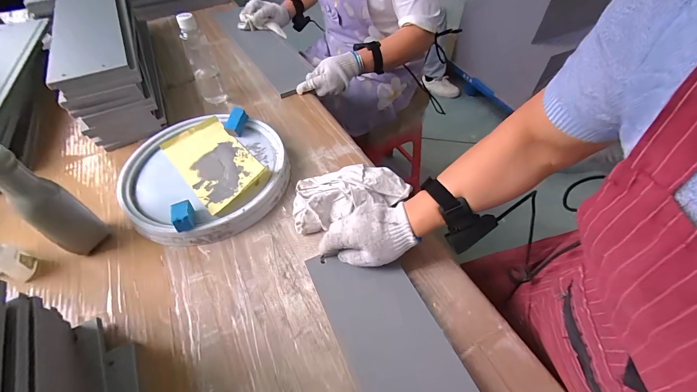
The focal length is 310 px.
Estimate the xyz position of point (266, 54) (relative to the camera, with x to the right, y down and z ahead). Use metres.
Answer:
(-0.301, -0.517, 1.132)

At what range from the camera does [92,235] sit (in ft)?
1.63

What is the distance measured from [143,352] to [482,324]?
45.6cm

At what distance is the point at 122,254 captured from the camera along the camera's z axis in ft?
1.65

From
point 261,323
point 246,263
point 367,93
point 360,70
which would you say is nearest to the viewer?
point 261,323

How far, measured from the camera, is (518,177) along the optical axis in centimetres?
37.2

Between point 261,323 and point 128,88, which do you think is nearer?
point 261,323

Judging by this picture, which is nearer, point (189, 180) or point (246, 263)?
point (246, 263)

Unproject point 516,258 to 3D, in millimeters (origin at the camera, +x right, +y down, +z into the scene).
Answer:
(299, 111, 552)

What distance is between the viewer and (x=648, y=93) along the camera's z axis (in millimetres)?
183

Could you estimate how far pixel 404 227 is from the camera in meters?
0.42

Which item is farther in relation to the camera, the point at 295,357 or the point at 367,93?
the point at 367,93

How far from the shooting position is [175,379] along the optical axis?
0.40 m

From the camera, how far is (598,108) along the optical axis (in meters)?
0.25

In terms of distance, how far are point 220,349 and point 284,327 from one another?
8.7 centimetres

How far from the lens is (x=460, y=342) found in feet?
1.34

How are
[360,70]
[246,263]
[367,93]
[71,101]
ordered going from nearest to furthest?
[246,263], [71,101], [360,70], [367,93]

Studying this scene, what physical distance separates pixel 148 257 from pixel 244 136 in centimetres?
28.8

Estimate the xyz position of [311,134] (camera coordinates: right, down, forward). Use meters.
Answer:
(-0.082, -0.136, 0.692)

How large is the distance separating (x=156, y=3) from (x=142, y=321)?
1092mm

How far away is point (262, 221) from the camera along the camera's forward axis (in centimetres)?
53.6

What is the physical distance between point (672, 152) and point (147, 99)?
76.9 cm

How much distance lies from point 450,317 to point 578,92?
0.31 metres
